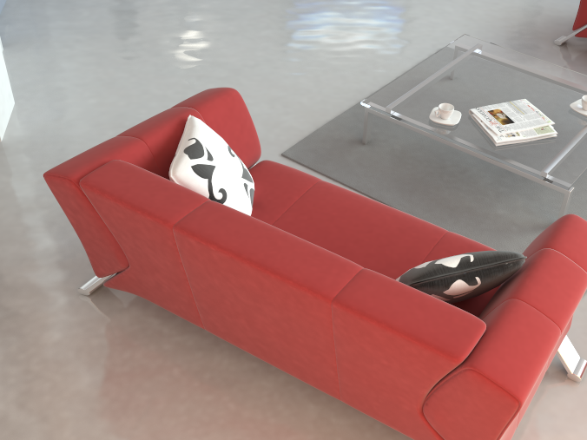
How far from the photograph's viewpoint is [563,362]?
2886mm

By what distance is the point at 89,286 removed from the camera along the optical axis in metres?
3.21

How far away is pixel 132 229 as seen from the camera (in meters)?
2.63

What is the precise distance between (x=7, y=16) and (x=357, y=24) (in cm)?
237

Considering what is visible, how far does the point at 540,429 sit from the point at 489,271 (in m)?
0.75

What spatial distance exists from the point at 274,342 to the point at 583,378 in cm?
125

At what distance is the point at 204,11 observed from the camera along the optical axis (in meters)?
5.49

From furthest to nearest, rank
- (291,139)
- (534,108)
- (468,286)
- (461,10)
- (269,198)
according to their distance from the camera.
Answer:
1. (461,10)
2. (291,139)
3. (534,108)
4. (269,198)
5. (468,286)

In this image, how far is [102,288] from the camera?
329cm

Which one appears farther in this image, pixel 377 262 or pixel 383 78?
pixel 383 78

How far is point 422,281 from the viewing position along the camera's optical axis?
2.32 metres

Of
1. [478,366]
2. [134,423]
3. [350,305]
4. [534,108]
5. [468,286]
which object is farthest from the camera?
[534,108]

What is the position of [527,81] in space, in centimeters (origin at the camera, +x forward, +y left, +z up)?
(418, -129, 77)

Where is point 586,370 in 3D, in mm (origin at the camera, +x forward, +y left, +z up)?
(2950, -1151, -590)

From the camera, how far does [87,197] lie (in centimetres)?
270

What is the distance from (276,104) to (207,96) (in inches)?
53.3

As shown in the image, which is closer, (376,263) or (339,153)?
(376,263)

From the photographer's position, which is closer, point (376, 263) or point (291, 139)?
point (376, 263)

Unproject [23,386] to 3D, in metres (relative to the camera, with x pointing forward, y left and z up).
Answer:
(2.88, 0.98, -0.61)

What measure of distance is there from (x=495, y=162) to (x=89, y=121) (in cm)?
221

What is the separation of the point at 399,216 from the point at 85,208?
3.91ft

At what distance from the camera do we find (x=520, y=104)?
12.8 ft

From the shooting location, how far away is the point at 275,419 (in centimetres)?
277
